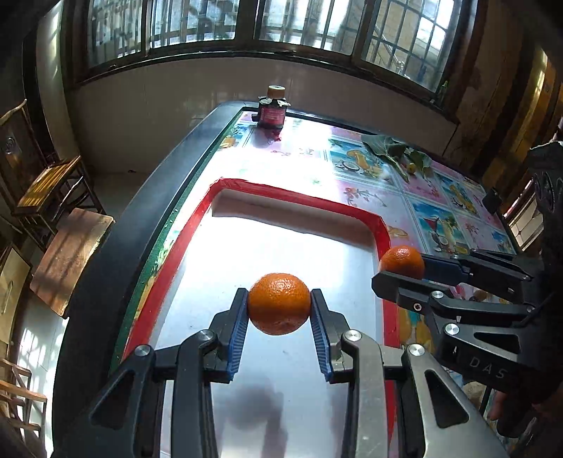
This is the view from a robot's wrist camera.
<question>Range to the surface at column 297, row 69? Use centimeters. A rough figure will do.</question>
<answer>86cm.</answer>
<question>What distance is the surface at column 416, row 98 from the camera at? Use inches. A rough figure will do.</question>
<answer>34in.</answer>
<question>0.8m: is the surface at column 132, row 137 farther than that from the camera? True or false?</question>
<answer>True.</answer>
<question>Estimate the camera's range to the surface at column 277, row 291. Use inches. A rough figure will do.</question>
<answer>4in.</answer>
